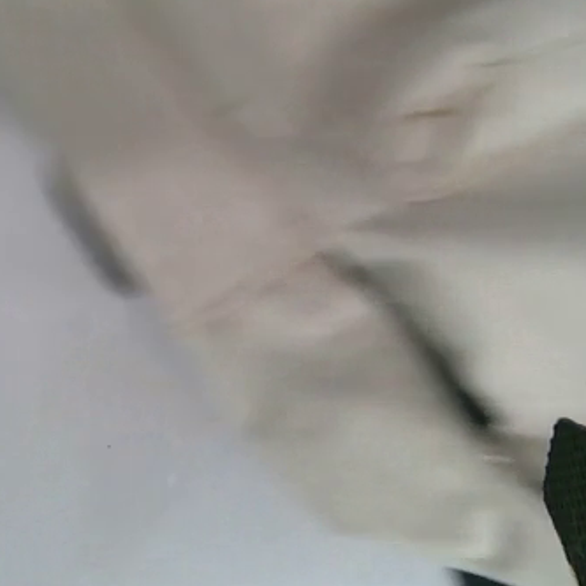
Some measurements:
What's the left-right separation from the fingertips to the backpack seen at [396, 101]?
6.0 centimeters right
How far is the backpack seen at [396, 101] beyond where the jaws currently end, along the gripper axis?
14.9 centimeters
